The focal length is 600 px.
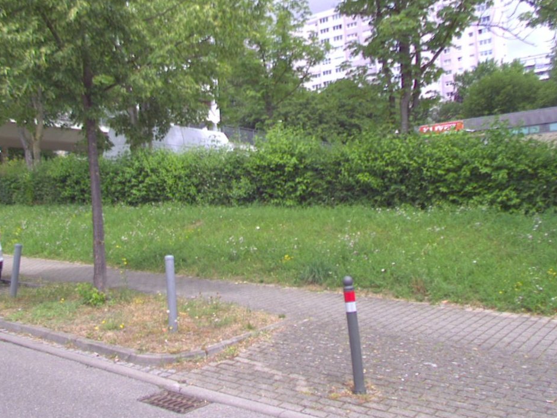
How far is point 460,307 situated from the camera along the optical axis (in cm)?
738

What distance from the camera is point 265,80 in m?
14.7

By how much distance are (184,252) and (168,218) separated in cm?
261

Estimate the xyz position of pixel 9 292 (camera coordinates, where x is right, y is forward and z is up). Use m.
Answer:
(-4.44, 9.48, -1.35)

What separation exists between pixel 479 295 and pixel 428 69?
6919 mm

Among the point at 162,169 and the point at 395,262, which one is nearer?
the point at 395,262

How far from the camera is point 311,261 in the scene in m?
9.41

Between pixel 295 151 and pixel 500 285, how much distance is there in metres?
6.67

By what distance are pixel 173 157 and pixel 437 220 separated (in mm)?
7558

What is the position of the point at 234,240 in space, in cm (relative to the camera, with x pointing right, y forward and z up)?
(-83, 1107, -57)

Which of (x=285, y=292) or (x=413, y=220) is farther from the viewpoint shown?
(x=413, y=220)

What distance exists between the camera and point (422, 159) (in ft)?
38.2

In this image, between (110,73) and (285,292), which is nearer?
(110,73)

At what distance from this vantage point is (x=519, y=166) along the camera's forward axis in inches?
424

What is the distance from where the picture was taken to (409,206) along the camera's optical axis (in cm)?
1167

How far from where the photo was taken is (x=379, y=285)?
841 centimetres

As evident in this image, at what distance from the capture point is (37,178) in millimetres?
18396

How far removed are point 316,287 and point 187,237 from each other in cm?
403

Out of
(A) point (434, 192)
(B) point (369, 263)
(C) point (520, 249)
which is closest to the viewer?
(C) point (520, 249)

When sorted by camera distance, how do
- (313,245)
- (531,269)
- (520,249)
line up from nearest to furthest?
(531,269) → (520,249) → (313,245)

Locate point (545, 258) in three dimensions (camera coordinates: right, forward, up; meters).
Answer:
(3.38, 8.02, -0.61)

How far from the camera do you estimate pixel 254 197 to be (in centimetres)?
1403

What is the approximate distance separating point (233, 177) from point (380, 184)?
373 centimetres
